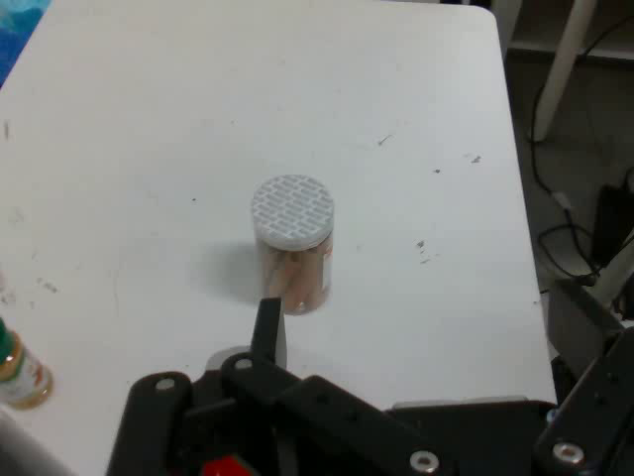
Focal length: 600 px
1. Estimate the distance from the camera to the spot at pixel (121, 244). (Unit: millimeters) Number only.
567
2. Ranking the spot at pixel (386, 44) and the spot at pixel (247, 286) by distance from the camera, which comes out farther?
spot at pixel (386, 44)
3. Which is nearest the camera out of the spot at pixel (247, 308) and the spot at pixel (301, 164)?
spot at pixel (247, 308)
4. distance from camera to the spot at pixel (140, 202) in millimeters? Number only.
597
